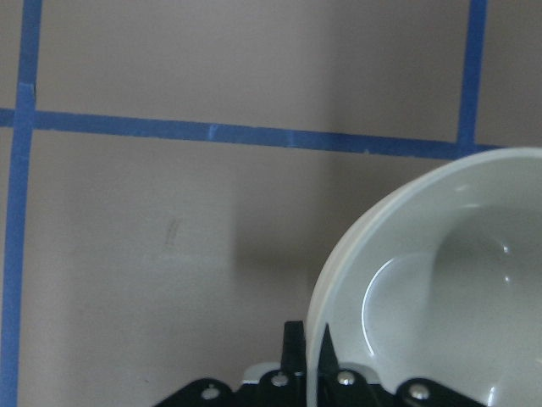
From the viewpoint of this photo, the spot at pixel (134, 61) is 22.0 cm away.
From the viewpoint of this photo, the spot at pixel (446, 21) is 22.8 cm away.
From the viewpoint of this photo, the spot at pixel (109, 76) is 22.0 cm away.
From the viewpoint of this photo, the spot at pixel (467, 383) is 19.7 cm away.
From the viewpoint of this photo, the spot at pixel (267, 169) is 22.4 cm away.
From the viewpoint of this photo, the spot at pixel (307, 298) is 22.9 cm away.
